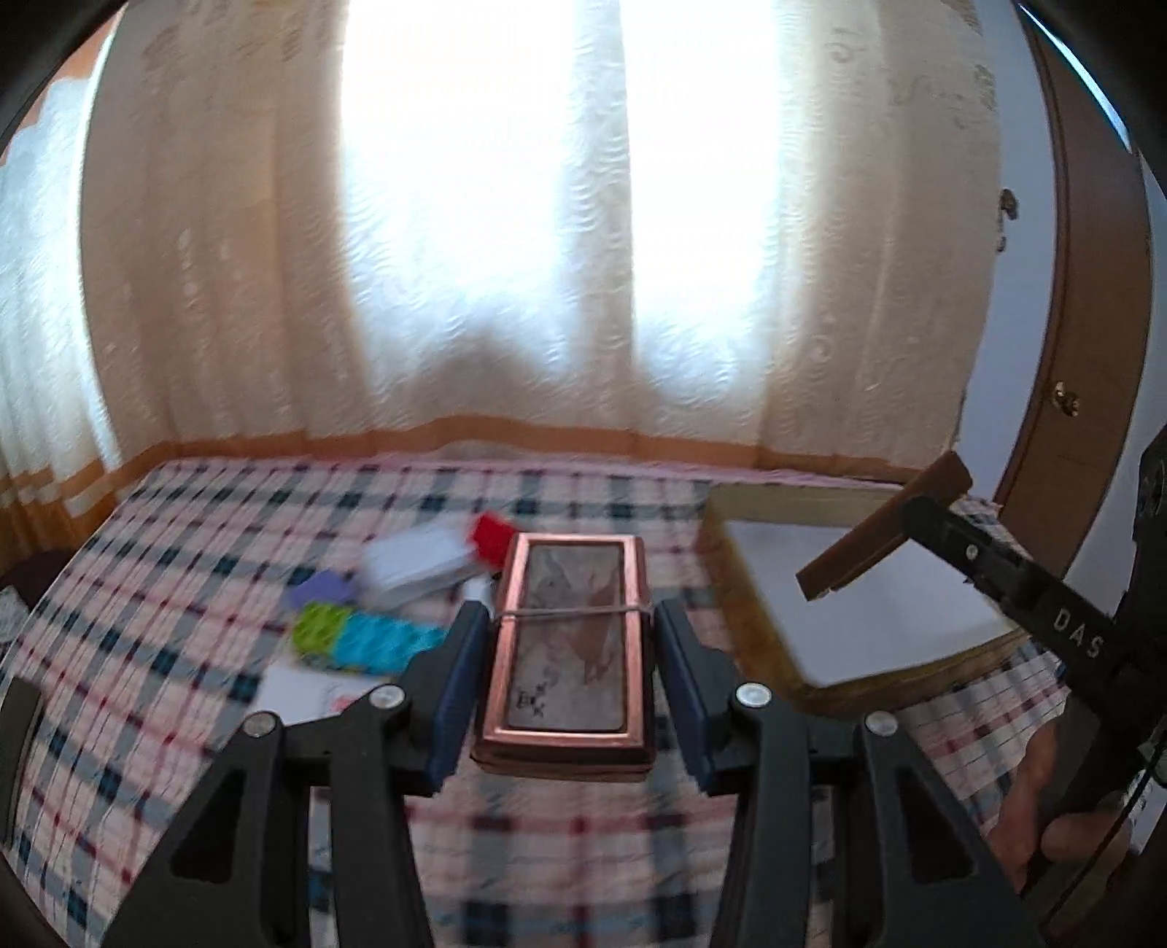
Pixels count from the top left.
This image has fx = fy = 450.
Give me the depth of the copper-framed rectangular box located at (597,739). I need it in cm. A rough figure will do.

8

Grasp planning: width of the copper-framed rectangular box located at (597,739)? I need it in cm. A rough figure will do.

4

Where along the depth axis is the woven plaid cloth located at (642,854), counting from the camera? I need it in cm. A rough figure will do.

16

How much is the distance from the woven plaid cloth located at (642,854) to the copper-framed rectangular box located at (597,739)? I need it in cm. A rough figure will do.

14

